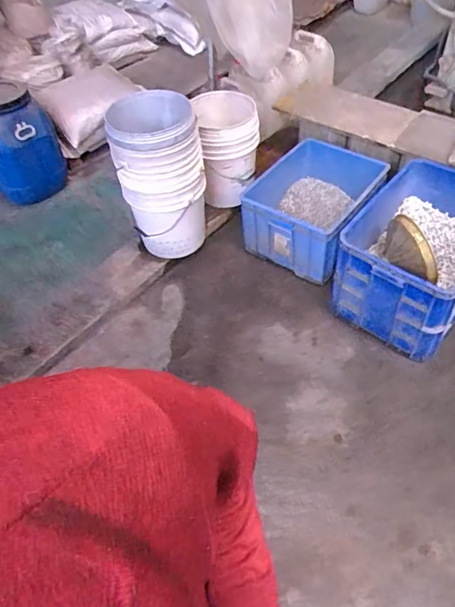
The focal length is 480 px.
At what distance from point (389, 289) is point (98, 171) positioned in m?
1.763

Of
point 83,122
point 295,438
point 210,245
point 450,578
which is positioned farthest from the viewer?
point 83,122

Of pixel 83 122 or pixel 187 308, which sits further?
pixel 83 122

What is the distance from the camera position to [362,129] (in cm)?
209.1

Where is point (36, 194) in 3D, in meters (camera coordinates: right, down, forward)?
(-1.016, -0.585, 2.575)

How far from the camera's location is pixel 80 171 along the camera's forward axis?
255.3 centimetres

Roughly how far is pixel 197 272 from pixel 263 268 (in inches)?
11.07

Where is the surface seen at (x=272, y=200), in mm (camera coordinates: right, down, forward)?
(203, -459, 2101)

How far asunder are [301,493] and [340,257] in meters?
0.816

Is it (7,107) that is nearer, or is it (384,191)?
(384,191)

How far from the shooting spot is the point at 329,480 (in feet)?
4.672

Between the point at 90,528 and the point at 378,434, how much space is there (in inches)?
57.34

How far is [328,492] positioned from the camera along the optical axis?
140.3 centimetres

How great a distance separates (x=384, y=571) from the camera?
1.283 meters

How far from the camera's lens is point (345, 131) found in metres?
2.098

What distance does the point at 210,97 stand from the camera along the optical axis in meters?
2.092

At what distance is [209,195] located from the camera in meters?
2.062

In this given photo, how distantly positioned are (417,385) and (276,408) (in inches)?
18.69

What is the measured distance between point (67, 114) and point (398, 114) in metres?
1.682

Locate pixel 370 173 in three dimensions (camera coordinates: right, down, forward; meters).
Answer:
(0.629, -0.572, 2.041)

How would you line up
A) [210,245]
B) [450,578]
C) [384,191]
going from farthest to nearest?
[210,245], [384,191], [450,578]

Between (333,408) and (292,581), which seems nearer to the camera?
(292,581)

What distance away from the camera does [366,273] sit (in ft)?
5.068
